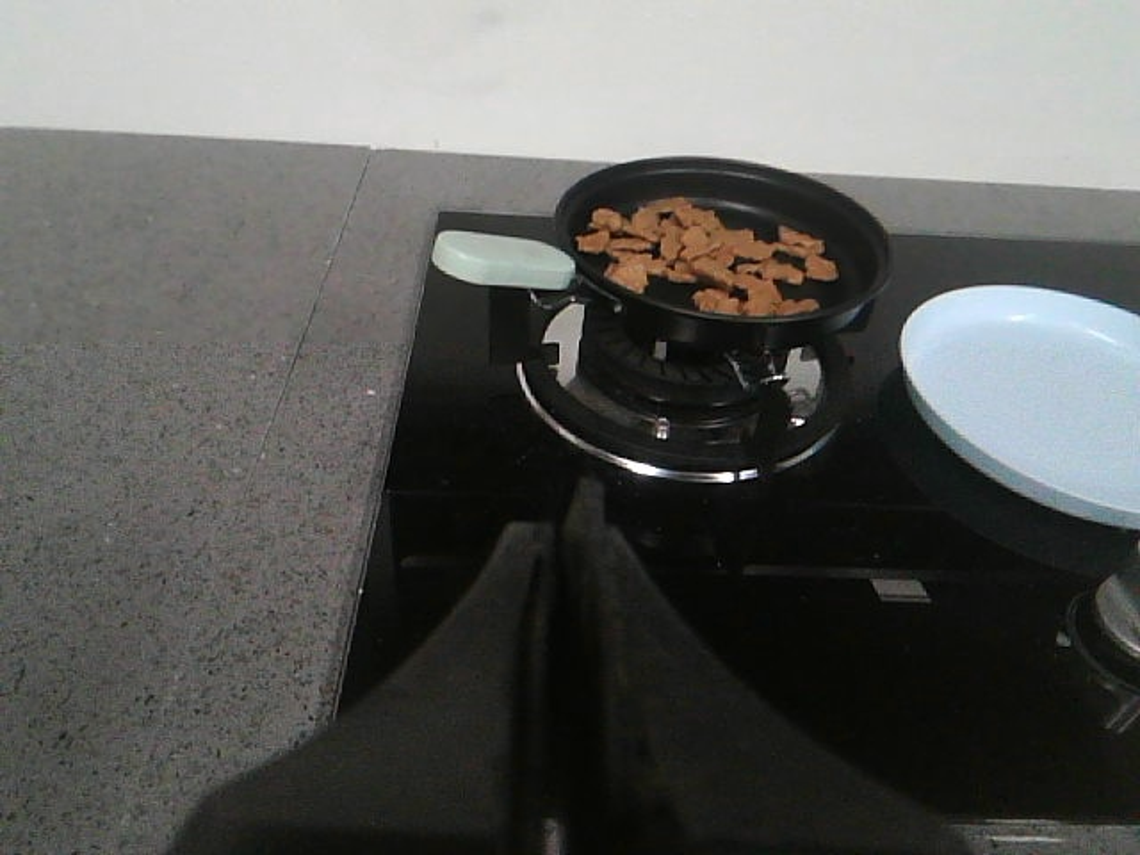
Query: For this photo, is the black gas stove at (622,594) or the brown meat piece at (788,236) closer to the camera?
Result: the black gas stove
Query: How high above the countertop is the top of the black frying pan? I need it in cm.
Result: 9 centimetres
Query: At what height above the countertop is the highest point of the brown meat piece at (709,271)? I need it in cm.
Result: 8 centimetres
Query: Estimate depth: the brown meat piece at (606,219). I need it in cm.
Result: 46 centimetres
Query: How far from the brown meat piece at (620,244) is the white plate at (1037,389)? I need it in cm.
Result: 25 centimetres
